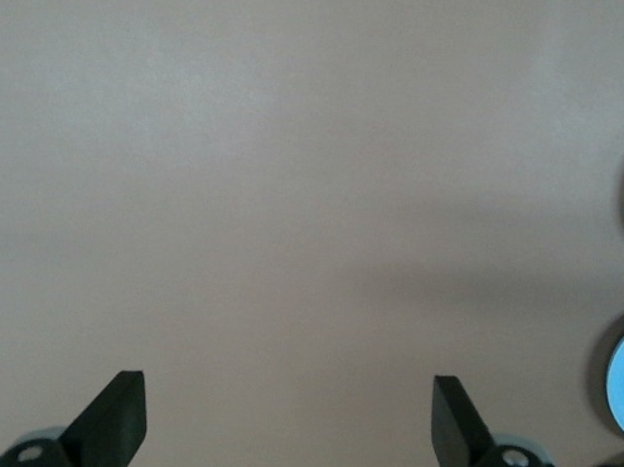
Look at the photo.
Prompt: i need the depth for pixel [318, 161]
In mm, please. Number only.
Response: 584

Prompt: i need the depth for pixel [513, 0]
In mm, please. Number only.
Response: 545

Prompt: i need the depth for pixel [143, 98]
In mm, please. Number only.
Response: 576

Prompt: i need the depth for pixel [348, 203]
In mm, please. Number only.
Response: 592

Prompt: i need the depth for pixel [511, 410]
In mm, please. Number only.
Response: 634

